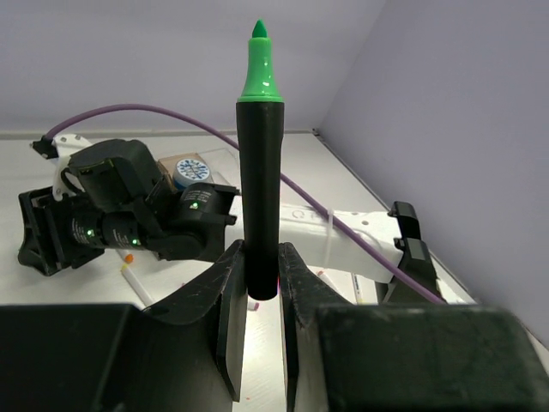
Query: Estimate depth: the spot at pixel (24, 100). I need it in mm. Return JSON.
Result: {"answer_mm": 579}
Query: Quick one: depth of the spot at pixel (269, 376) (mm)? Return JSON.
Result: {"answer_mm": 459}
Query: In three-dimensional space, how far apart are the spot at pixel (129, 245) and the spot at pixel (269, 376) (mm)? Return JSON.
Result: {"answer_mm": 261}
